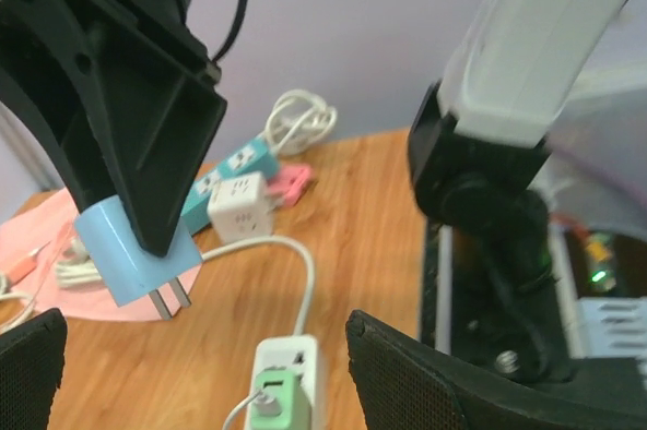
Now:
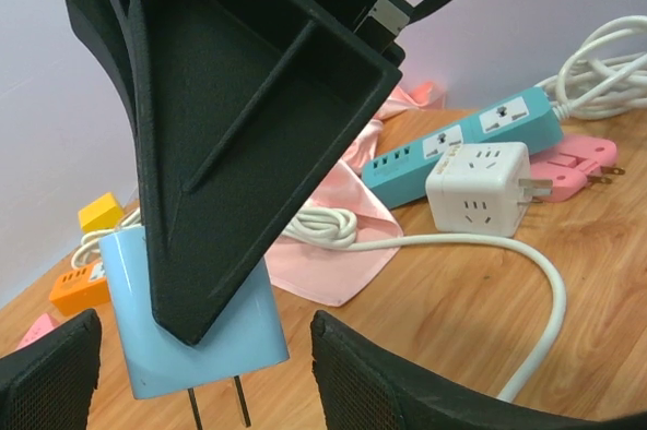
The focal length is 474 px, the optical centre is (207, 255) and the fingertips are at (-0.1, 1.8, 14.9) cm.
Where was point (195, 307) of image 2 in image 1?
[161, 233]
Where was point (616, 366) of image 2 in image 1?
[348, 288]
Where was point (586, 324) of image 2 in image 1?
[327, 271]
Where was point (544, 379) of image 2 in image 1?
[316, 309]
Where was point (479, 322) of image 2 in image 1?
[270, 290]
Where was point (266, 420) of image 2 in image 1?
[145, 417]
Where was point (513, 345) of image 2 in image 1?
[293, 297]
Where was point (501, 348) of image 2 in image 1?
[287, 301]
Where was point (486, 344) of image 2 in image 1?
[278, 302]
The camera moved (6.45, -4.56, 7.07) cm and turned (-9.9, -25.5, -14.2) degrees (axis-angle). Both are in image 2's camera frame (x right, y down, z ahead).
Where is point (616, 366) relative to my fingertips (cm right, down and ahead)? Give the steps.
Match in image 1: (348, 288)
Lens distortion: small
Corrected for the turn = (348, 288) rotated by (9.9, 25.5, 14.2) degrees = (625, 277)
Shift in y = 277 − 366 = -89 px
Pixels from centre = 277 − 255 = 22 px
Depth = (focal length × move down − pixels from centre × move ahead) ÷ shift = (474 × (-4.56) − 22 × 7.07) ÷ (-89) = (-2161.44 − 155.54) ÷ (-89) = -2316.98 ÷ (-89) = 26.0 cm
Right of the camera ≈ 22.8 cm
Down from the camera ≈ 6.2 cm
From the fingertips = (right, down, depth) − fingertips = (22.8, 6.2, 26.0) − (-0.1, 1.8, 14.9) = (22.9, 4.4, 11.1) cm
Would closing now pinch that exact spot? no
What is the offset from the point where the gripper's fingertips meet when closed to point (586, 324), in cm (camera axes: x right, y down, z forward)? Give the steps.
Match in image 1: (327, 271)
Lens distortion: small
Corrected for the turn = (327, 271) rotated by (9.9, 25.5, 14.2) degrees = (600, 249)
Shift in y = 249 − 324 = -75 px
Pixels from centre = 249 − 255 = -6 px
Depth = (focal length × move down − pixels from centre × move ahead) ÷ shift = (474 × (-4.56) − (-6) × 7.07) ÷ (-75) = (-2161.44 − (-42.42)) ÷ (-75) = -2119.02 ÷ (-75) = 28.3 cm
Right of the camera ≈ 23.0 cm
Down from the camera ≈ 4.2 cm
From the fingertips = (right, down, depth) − fingertips = (23.0, 4.2, 28.3) − (-0.1, 1.8, 14.9) = (23.1, 2.4, 13.4) cm
Would closing now pinch that exact spot? no
